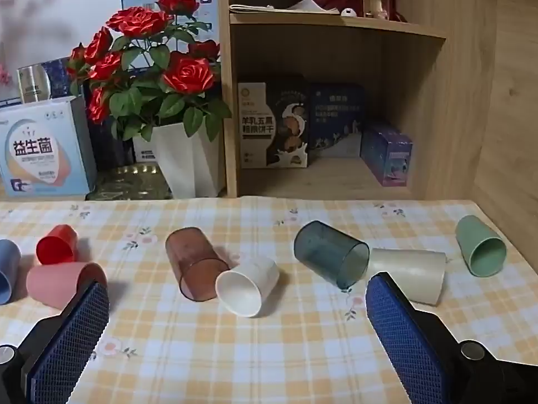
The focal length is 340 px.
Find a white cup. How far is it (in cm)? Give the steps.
Location: (245, 286)
Opposite edges: (230, 311), (261, 256)
Size in the image = sqrt((261 - 230)^2 + (311 - 256)^2) = 63 px
Physical size ≈ 8.2 cm
Depth = focal length * physical size / size in the image = 340 * 8.2 / 63 = 44.3 cm
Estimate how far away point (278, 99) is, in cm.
79.7
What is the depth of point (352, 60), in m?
0.869
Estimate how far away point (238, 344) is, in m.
0.375
